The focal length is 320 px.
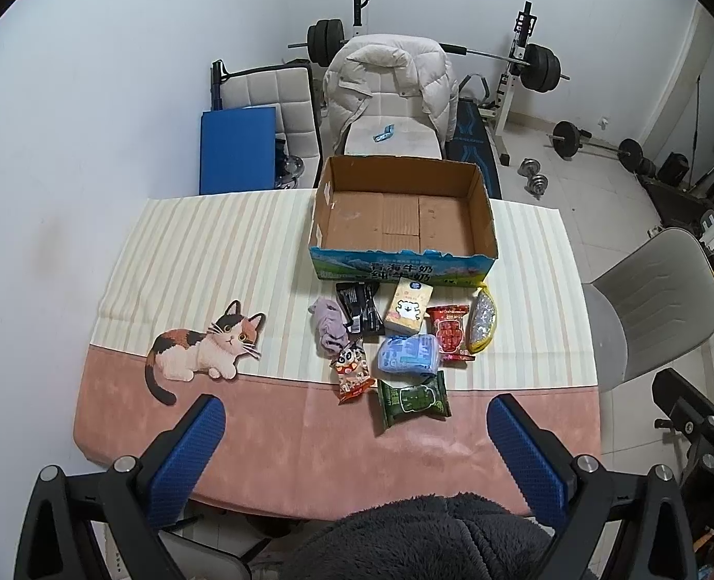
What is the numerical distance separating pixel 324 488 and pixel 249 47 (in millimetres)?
1752

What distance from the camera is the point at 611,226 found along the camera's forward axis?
1564 mm

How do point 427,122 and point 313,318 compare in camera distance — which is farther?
point 427,122

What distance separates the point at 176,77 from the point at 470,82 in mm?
1869

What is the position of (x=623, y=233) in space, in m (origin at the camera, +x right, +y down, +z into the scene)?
(1.781, -0.403, 1.539)

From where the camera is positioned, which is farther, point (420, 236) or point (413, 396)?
point (420, 236)

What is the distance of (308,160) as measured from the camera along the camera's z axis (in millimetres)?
1259

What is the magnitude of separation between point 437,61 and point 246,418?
147.4 centimetres

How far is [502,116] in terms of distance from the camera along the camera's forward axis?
69.49 inches

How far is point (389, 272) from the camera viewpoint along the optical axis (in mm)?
586

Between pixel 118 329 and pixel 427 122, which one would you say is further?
pixel 427 122

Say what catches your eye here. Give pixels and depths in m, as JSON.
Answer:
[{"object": "yellow tissue pack", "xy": [408, 309], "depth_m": 0.553}, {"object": "yellow pouch", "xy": [483, 324], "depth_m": 0.549}, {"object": "green packet", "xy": [413, 403], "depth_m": 0.477}, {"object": "open cardboard box", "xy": [401, 210], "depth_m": 0.702}, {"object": "small orange bag", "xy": [352, 377], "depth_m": 0.510}, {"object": "black packet", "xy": [361, 306], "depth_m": 0.584}]

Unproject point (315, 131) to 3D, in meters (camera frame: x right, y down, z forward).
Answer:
(-0.165, -0.642, 1.164)

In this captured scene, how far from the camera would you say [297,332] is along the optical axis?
1.920ft

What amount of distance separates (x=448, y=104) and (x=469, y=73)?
845 millimetres

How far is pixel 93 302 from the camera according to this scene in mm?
600

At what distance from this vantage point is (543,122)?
1.954m

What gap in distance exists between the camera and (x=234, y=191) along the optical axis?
3.539 feet
